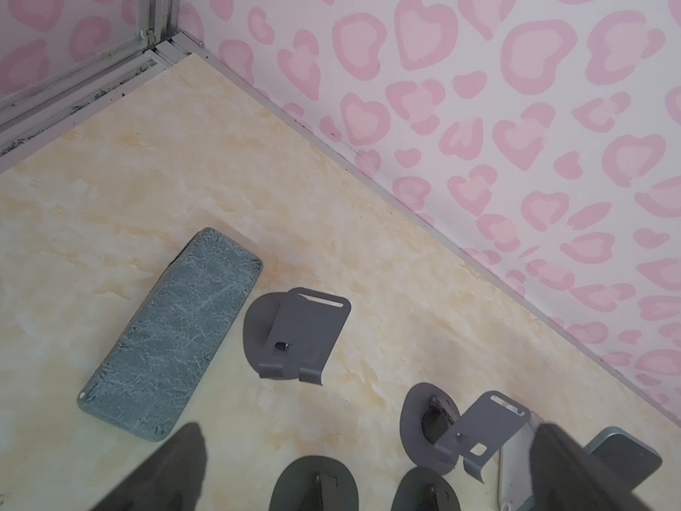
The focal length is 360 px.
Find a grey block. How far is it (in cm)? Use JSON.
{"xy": [138, 391], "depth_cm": 26.3}
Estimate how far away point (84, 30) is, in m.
0.417
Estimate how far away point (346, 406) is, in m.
0.365
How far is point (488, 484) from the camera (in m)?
0.403
